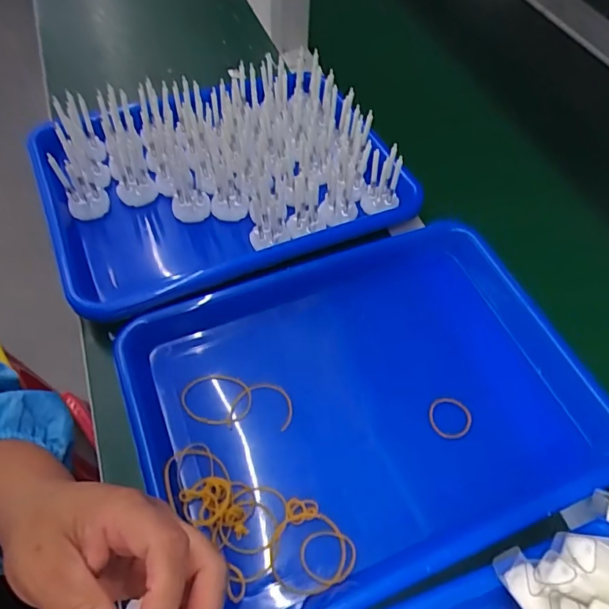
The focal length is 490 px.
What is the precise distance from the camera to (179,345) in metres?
0.39

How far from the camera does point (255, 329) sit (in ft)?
1.36

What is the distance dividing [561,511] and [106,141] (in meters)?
0.50

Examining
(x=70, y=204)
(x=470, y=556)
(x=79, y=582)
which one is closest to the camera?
(x=79, y=582)

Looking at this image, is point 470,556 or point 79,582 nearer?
point 79,582

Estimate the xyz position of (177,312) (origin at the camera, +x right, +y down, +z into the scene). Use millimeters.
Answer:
(-102, 6, 389)

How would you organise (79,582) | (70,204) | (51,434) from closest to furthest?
1. (79,582)
2. (51,434)
3. (70,204)

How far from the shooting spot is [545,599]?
0.903ft

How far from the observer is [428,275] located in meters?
0.43

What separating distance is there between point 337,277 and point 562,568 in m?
0.26

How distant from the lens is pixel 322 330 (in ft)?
1.40

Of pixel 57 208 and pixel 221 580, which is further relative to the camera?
pixel 57 208

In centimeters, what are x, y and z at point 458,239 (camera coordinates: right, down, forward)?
(14.0, -5.9, 44.2)

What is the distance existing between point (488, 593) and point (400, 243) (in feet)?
0.89

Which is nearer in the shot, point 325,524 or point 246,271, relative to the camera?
point 325,524

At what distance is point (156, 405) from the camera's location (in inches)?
14.78

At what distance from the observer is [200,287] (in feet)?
1.31

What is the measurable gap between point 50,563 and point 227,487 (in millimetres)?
135

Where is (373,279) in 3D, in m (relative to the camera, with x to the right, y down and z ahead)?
(0.061, -0.022, 0.430)

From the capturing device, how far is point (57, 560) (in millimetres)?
218

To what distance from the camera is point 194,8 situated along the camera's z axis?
0.70 m

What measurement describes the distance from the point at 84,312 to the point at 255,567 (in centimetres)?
22.6

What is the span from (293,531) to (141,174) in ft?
1.09
